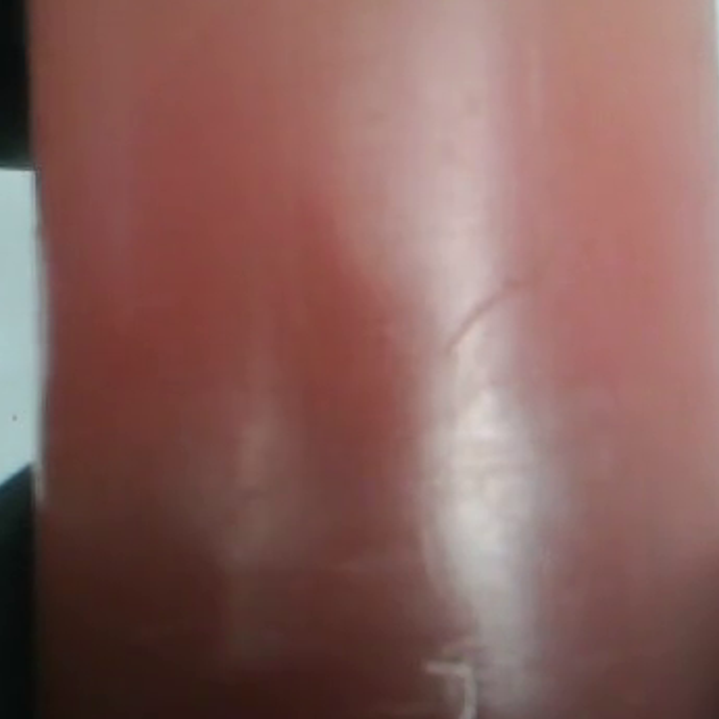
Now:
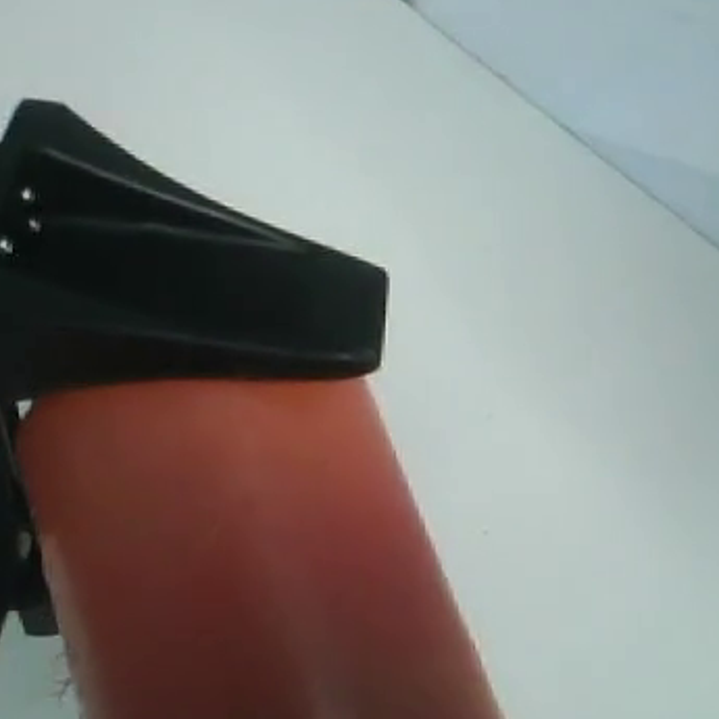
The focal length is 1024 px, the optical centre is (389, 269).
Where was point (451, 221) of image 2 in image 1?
hidden
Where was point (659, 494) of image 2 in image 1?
out of view
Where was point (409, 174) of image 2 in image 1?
out of view
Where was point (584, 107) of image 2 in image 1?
out of view
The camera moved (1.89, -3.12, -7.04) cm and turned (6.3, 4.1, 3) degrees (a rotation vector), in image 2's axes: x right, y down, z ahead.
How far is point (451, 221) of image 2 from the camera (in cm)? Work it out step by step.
Same point in image 1: hidden, so can't triangulate
Depth ≈ 51.2 cm
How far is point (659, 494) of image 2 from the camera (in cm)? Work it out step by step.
Same point in image 1: out of view, so can't triangulate
Depth ≈ 40.1 cm
